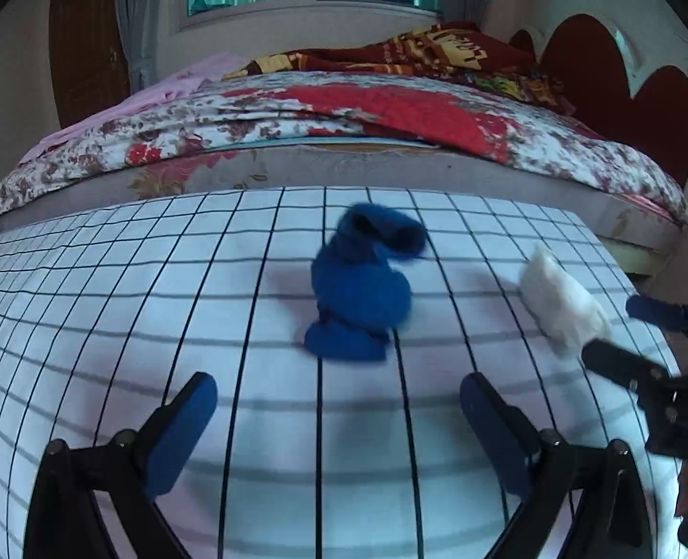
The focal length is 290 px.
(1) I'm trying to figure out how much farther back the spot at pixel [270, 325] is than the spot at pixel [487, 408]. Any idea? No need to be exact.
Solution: 4 in
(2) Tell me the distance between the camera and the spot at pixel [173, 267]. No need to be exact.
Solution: 8 in
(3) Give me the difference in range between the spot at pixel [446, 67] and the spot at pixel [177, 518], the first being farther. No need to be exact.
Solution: 32 in
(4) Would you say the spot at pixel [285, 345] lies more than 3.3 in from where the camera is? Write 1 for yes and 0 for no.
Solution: 1
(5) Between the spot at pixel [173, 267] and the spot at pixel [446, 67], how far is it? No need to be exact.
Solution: 48 in
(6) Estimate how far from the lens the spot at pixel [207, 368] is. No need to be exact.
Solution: 6 in
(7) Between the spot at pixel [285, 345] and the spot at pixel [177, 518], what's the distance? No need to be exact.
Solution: 5 in
